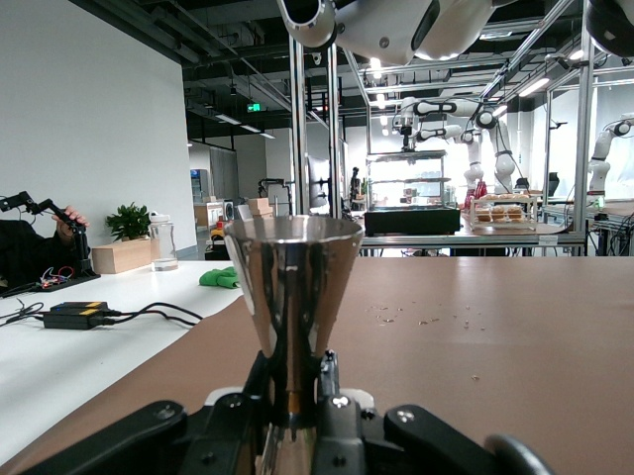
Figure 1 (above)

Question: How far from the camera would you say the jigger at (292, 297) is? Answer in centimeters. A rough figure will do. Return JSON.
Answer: {"result_cm": 12}

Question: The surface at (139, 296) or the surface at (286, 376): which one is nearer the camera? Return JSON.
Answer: {"result": "surface at (286, 376)"}

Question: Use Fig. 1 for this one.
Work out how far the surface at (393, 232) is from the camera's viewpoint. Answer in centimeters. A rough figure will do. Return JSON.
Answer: {"result_cm": 201}

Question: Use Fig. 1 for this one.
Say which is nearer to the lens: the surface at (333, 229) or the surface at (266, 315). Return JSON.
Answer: {"result": "surface at (266, 315)"}

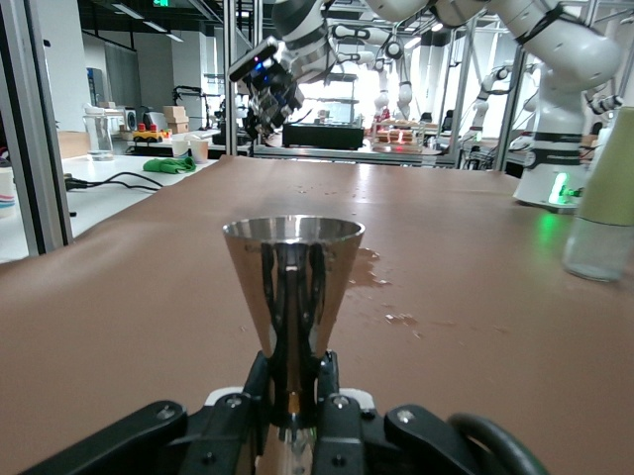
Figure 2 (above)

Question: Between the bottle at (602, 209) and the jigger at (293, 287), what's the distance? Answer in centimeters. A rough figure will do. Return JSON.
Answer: {"result_cm": 57}

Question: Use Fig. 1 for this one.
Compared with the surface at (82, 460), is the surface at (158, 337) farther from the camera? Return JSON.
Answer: {"result": true}

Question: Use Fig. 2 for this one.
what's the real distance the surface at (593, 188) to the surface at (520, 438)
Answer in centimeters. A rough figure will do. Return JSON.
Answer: {"result_cm": 41}

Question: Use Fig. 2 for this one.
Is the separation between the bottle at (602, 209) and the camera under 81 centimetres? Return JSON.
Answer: {"result": true}

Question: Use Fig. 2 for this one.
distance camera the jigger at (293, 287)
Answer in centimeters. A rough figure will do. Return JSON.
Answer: {"result_cm": 11}

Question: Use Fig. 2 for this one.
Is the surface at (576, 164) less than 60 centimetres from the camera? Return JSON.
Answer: {"result": false}

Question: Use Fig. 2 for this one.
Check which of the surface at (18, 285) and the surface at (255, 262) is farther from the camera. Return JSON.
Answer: {"result": "surface at (18, 285)"}

